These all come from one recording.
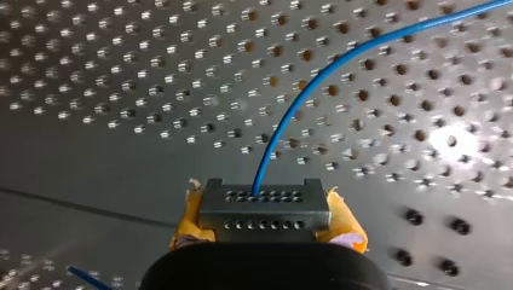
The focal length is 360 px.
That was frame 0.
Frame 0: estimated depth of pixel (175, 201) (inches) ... 11
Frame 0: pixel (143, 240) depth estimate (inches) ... 11
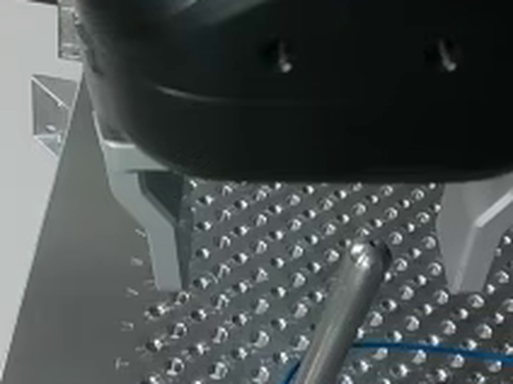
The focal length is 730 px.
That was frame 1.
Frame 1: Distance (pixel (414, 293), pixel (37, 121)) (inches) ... 10
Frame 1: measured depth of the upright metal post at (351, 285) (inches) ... 8
